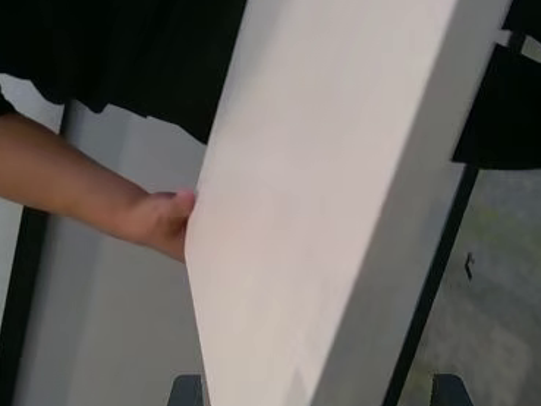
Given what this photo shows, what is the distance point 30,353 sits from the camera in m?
1.444

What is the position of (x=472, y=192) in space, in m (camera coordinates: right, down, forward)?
(0.546, -0.027, 1.541)

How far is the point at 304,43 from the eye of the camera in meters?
0.307

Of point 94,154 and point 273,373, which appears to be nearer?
point 273,373

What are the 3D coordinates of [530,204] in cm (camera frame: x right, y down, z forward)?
(59.7, 0.4, 130.6)

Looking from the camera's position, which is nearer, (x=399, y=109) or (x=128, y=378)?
(x=399, y=109)

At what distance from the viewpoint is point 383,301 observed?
186 mm

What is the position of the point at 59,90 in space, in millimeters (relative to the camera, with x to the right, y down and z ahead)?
(-233, -124, 648)

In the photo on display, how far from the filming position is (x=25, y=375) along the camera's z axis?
145.1 cm

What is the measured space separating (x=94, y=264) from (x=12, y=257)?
191 mm

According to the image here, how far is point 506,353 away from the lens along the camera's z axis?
49.09 inches

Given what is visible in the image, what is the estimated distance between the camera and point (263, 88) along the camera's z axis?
1.240 ft

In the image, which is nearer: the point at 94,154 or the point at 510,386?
the point at 510,386

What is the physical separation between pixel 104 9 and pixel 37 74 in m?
0.110

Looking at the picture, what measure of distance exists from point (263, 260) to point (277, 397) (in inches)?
3.15

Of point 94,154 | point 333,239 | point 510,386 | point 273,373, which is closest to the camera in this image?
point 333,239

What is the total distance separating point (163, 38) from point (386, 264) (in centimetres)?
49.1

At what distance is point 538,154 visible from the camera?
795mm

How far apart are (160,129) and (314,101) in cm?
118.1

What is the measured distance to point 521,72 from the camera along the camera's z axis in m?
0.751

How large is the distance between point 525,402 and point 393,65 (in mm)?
1171

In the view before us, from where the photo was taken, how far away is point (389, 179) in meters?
0.176

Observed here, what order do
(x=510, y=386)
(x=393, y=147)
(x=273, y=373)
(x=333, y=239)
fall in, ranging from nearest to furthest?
(x=393, y=147) → (x=333, y=239) → (x=273, y=373) → (x=510, y=386)
